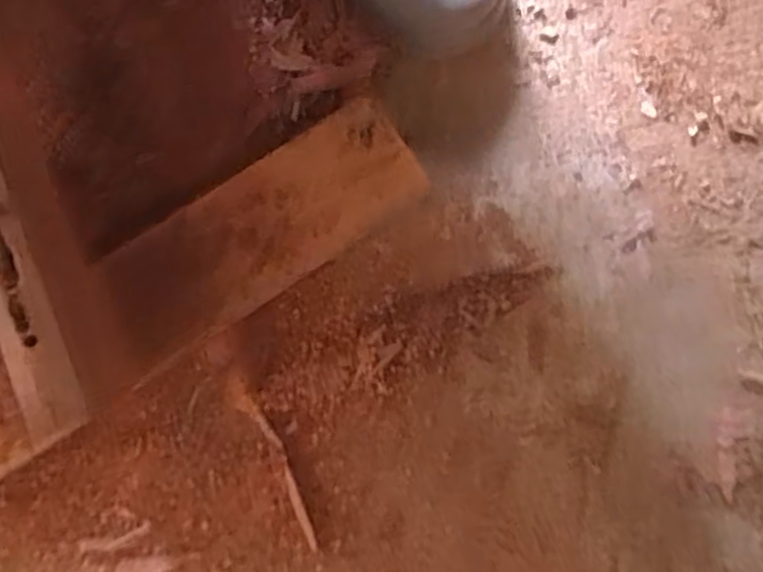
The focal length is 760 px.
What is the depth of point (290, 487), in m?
0.502
